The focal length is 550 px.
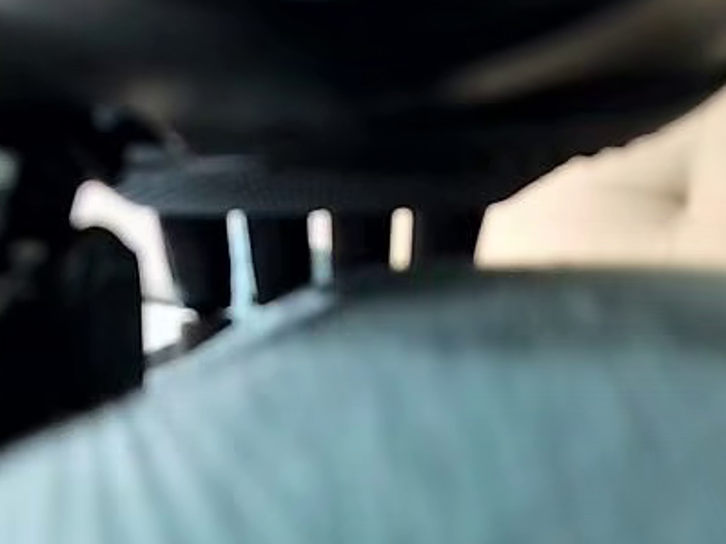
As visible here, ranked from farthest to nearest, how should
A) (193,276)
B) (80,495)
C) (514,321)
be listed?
(193,276)
(514,321)
(80,495)

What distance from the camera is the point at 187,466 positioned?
0.201 feet

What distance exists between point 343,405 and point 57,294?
3.7 cm

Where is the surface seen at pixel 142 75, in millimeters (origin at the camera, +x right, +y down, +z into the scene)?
(-21, -19, 54)

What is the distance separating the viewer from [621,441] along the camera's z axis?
64mm

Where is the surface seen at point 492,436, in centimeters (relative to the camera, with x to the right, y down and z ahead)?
(1.5, 2.0, 6.4)

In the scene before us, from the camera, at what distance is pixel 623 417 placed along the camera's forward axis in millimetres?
66

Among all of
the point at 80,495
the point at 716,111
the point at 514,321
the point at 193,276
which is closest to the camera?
the point at 80,495

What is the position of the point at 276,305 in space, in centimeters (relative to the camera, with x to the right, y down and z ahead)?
(-2.0, 0.8, 12.2)

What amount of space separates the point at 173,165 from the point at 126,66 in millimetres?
25

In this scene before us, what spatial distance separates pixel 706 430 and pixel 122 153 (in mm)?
80

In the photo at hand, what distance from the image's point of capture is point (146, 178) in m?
0.082

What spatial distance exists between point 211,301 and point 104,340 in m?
0.057

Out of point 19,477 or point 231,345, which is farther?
point 231,345

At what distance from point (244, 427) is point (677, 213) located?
22.39 inches

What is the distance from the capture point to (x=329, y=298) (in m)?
0.092

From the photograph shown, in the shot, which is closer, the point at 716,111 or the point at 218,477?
the point at 218,477

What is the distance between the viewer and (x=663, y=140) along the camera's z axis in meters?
0.545

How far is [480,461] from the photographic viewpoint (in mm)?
62

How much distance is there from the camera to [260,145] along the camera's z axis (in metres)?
0.063

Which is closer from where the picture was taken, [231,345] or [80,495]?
[80,495]

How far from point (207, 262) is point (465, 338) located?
0.068 metres

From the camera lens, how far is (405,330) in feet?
0.261
